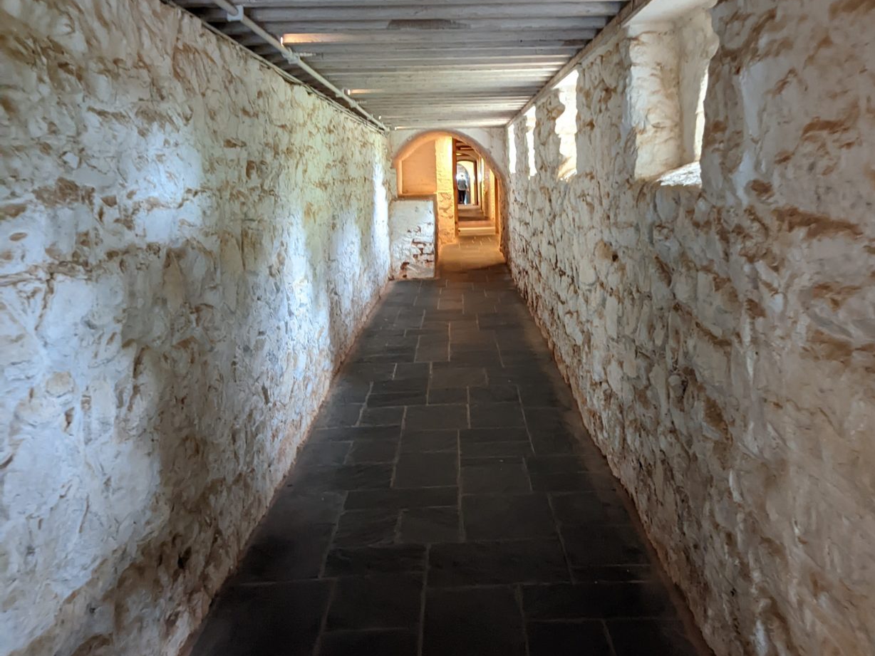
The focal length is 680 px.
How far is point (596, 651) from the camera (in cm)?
207.6
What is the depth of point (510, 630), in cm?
216.2
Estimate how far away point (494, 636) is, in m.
2.141
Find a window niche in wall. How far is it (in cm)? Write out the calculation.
Location: (671, 96)
Endpoints: (662, 183), (678, 15)
Apparent size = sqrt((678 - 662)^2 + (183 - 15)^2) = 169 px
True size ≈ 63.6 cm
Depth = focal length * true size / apparent size = 680 * 63.6 / 169 = 255.9 cm
